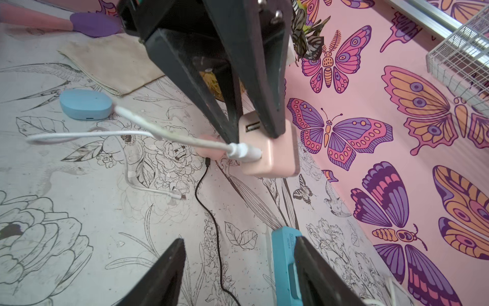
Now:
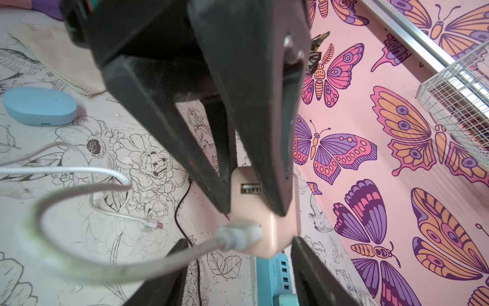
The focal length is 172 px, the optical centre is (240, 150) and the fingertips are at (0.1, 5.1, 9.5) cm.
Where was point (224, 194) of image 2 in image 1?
[234, 134]
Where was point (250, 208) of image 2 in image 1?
[253, 140]
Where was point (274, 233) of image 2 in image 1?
[271, 153]
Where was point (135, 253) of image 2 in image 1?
[164, 221]
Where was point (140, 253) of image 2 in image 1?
[168, 221]
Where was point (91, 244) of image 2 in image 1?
[129, 211]
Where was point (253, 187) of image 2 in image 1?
[255, 126]
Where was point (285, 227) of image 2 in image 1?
[281, 155]
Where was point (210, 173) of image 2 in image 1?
[221, 115]
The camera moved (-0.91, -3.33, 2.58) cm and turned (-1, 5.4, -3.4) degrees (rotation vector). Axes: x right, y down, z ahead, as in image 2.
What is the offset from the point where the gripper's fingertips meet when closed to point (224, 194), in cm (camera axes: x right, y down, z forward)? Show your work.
Same point in image 1: (234, 134)
Lens distortion: small
Corrected for the turn = (234, 134) rotated by (1, -5.4, 3.4) degrees = (219, 130)
Parallax in y = 130 - 194 = -64 px
Pixels from centre = 130 - 150 = -20 px
Depth = (focal length × move down - pixels from centre × move ahead) / parallax = (172 × (-3.33) - (-20) × 2.58) / (-64) = (-572.76 - (-51.6)) / (-64) = -521.16 / (-64) = 8.1 cm
Right of the camera = (x - centre x) × depth / focal length = (224 - 240) × 8.1 / 172 = -0.8 cm
Down from the camera = (y - centre y) × depth / focal length = (194 - 150) × 8.1 / 172 = 2.1 cm
From the fingertips = (right, down, depth) - fingertips = (-0.8, 2.1, 8.1) - (0.1, 5.1, 9.5) = (-0.9, -3.0, -1.4) cm
Between the fingers? no
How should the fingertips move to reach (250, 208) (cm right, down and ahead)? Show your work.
Same point in image 1: (253, 140)
Lens distortion: small
Corrected for the turn = (253, 140) rotated by (1, -5.4, 3.4) degrees = (237, 137)
Parallax in y = 137 - 208 = -71 px
Pixels from centre = 137 - 150 = -13 px
Depth = (focal length × move down - pixels from centre × move ahead) / parallax = (172 × (-3.33) - (-13) × 2.58) / (-71) = (-572.76 - (-33.54)) / (-71) = -539.22 / (-71) = 7.6 cm
Right of the camera ≈ 0.5 cm
Down from the camera ≈ 2.4 cm
From the fingertips = (right, down, depth) - fingertips = (0.5, 2.4, 7.6) - (0.1, 5.1, 9.5) = (0.4, -2.7, -1.9) cm
Between the fingers? no
